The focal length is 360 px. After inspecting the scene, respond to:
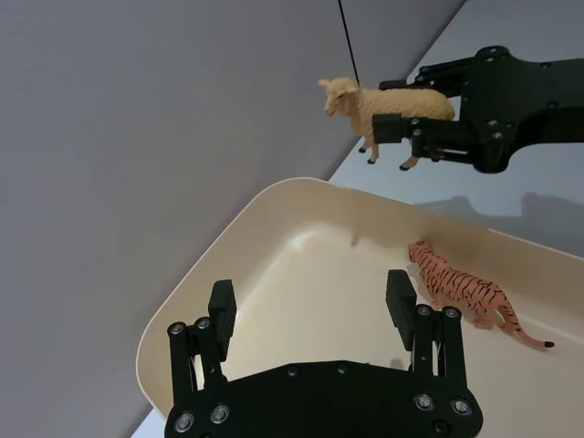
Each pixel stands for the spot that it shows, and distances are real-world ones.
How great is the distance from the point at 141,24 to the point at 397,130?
0.589 ft

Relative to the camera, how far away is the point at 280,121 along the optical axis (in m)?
0.38

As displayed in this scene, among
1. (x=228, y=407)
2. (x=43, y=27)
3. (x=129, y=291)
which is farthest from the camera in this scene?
(x=129, y=291)

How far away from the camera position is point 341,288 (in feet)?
1.20

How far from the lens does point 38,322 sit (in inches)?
9.58

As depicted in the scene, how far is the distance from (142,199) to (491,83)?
253mm

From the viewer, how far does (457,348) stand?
136 mm

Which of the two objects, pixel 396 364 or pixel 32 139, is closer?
pixel 32 139

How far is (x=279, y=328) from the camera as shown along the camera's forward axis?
35.2 cm

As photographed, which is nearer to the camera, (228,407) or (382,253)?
(228,407)

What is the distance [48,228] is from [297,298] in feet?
0.74

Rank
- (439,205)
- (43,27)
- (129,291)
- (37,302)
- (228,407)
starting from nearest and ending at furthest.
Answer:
(228,407) → (43,27) → (37,302) → (129,291) → (439,205)

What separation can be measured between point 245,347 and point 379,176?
26.1cm

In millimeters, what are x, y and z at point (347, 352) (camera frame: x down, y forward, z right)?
(120, 326, 51)

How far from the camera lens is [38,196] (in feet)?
0.71

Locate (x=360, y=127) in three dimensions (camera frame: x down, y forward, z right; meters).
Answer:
(-0.064, 0.244, 0.047)

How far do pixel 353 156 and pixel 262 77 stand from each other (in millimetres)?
194

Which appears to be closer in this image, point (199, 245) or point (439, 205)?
point (199, 245)

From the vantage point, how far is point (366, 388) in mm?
112

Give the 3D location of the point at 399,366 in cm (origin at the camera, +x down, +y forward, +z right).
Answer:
(12.7, 31.0, 9.4)

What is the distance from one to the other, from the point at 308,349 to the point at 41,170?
0.836 ft

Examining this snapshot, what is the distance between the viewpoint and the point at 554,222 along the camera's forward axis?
35.6 cm

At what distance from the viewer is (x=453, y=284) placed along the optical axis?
0.972 feet
